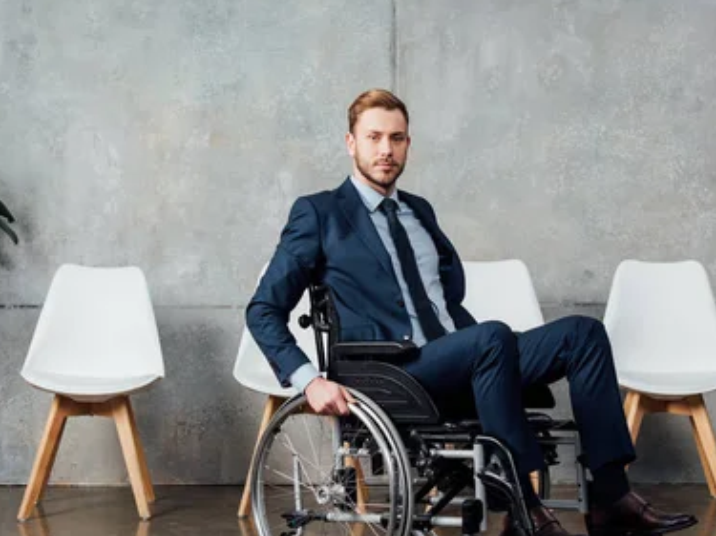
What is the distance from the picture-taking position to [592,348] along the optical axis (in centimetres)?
366

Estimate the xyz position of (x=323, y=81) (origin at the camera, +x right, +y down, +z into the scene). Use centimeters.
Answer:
(-13, -70, 586)

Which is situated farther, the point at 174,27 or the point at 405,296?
the point at 174,27

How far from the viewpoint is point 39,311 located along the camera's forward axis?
591 centimetres

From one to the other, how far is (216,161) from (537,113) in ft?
3.99

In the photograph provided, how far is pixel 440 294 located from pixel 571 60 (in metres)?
2.11

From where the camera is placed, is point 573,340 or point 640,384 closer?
point 573,340

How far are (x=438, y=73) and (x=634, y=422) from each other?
152 centimetres

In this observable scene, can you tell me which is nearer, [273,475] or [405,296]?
[405,296]

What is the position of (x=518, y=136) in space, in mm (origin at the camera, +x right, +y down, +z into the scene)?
(602, -495, 5849)

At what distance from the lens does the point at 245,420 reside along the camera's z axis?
19.3 feet

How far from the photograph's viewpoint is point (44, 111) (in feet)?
19.3

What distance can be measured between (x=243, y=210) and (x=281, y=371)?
2150 mm

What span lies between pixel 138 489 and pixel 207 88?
1.59m

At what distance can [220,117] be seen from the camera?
5.88 metres

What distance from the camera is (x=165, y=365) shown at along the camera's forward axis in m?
5.95

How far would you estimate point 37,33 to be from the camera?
5.89 meters

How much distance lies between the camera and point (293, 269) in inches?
152

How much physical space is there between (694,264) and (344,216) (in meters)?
2.08

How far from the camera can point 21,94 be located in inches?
232

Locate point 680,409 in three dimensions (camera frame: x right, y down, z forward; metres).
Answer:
(1.10, 0.48, 5.29)
